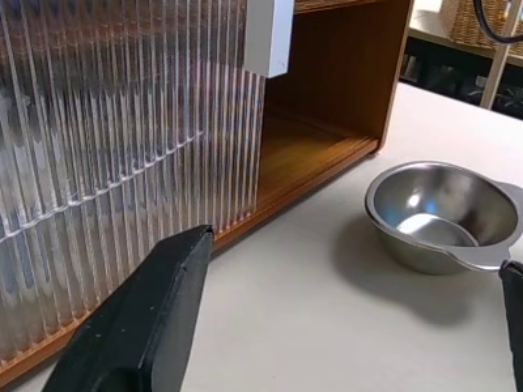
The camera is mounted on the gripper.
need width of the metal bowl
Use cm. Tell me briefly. 10.9 centimeters or so.
